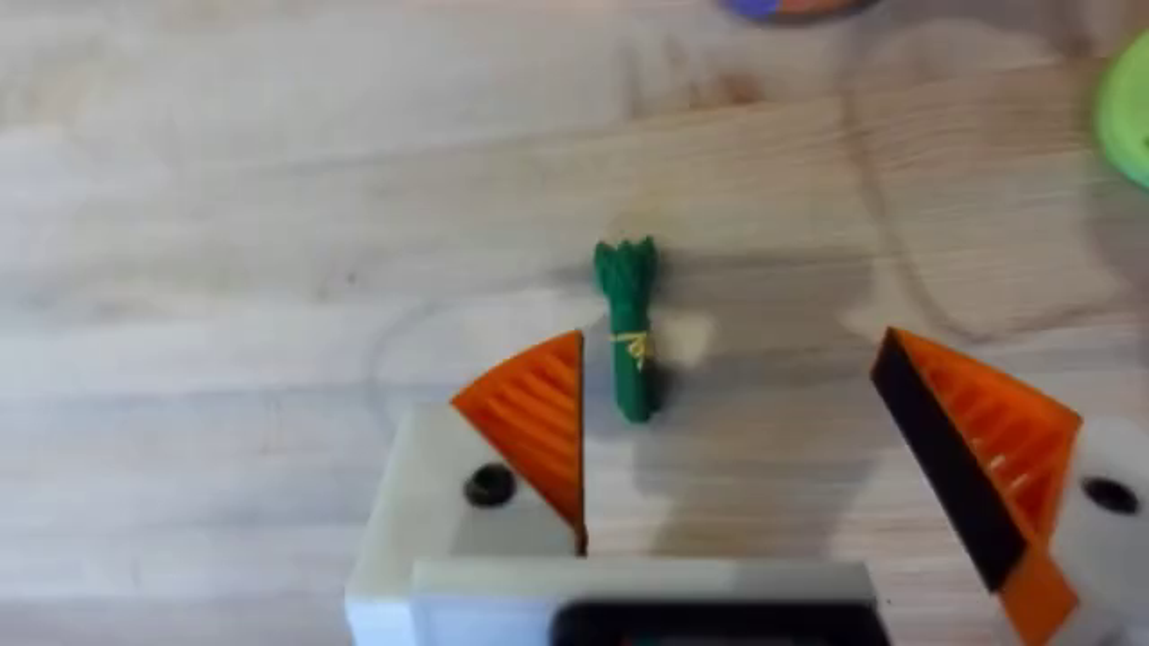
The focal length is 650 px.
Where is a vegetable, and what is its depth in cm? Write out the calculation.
Pixel: (627, 329)
Edge pixels: (626, 241), (626, 417)
Apparent size = 417 - 241 = 176 px
Actual size: about 9.4 cm
Distance = focal length * actual size / apparent size = 650 * 9.4 / 176 = 34.7 cm
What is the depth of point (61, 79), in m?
0.427
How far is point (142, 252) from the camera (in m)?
0.420
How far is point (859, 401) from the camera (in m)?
0.354
